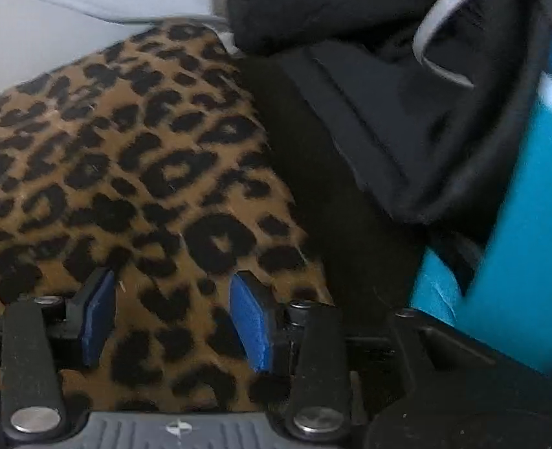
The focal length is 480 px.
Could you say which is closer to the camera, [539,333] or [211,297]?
[539,333]

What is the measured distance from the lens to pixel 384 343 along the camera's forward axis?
87 millimetres

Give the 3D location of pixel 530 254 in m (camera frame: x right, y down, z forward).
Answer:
(0.067, 0.010, 0.114)

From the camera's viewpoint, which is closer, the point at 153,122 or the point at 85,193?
the point at 85,193

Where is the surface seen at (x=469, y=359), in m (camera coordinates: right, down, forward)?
(0.035, 0.024, 0.079)

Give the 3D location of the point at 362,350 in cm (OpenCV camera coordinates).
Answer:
(1.7, 2.4, 8.8)

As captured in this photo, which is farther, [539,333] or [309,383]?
[539,333]

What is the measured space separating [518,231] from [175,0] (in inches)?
10.42

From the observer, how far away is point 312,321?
0.304 ft

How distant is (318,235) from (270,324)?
0.420 feet

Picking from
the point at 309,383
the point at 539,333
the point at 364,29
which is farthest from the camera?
the point at 364,29

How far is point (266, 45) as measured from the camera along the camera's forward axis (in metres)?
0.306

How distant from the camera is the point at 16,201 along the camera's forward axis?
183mm

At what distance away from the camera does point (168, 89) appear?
23.5cm

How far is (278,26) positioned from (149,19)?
0.289 ft

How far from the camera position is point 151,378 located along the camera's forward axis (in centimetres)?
15.4

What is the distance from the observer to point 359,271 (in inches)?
8.40

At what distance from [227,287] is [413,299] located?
0.081 m

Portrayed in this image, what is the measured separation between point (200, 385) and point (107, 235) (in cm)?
7.0

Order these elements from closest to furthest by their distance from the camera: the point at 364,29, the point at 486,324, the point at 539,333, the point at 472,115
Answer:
the point at 539,333, the point at 486,324, the point at 472,115, the point at 364,29

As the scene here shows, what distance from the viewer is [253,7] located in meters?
0.299

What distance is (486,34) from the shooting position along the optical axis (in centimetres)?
15.3

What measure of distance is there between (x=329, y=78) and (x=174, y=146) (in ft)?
0.352
